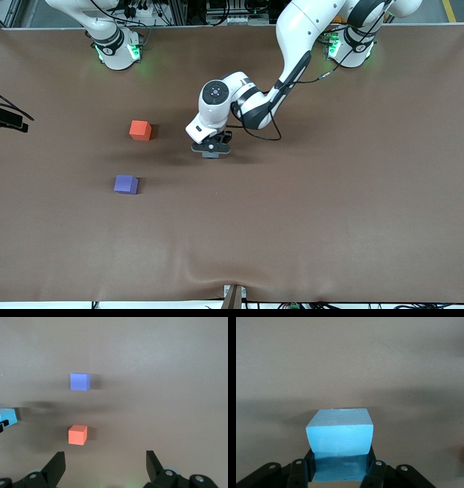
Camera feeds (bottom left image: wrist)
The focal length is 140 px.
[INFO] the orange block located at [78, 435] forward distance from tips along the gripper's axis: 37.9 cm
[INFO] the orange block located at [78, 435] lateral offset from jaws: left: 13.3 cm
